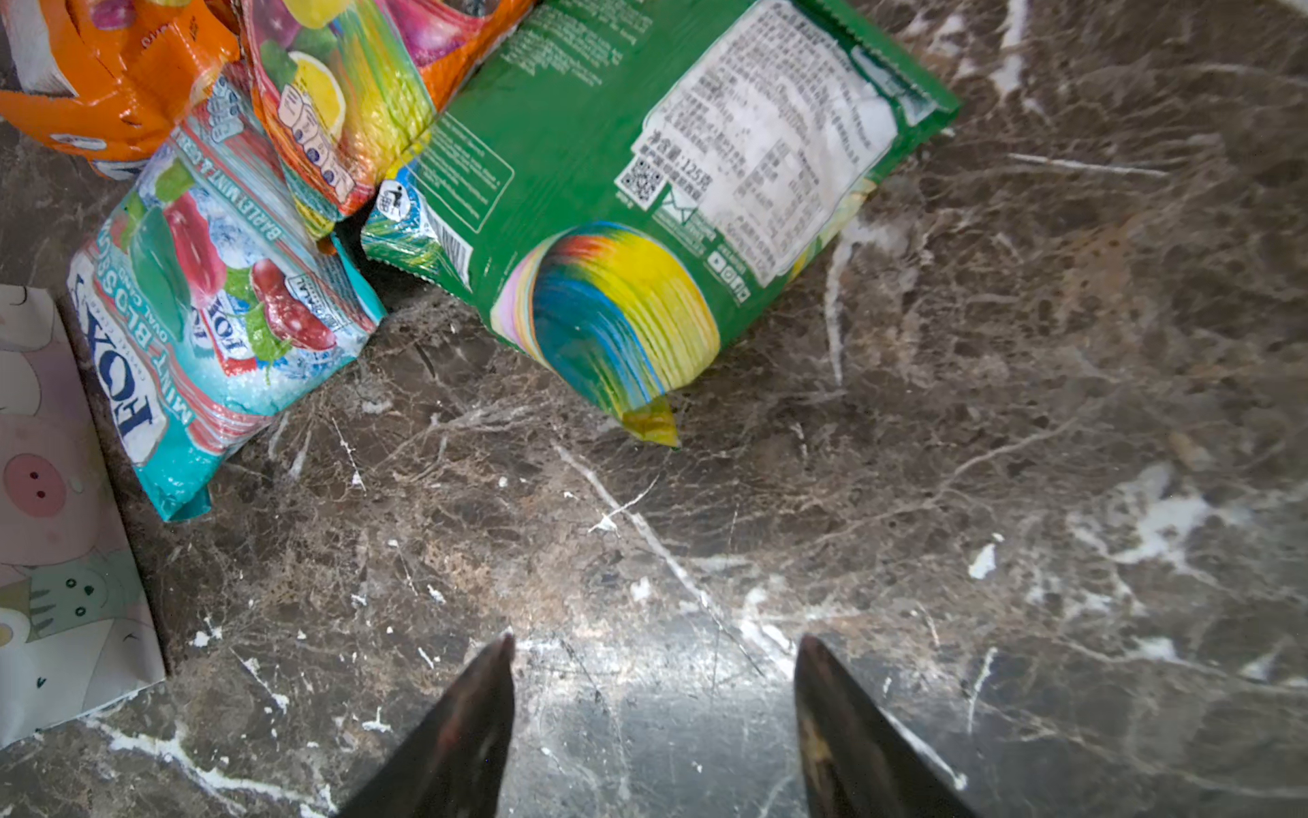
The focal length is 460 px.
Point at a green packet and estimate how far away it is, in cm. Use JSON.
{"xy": [661, 148], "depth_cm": 12.7}
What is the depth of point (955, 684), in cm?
14.6
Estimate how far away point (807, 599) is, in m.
0.157
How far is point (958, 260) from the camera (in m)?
0.143
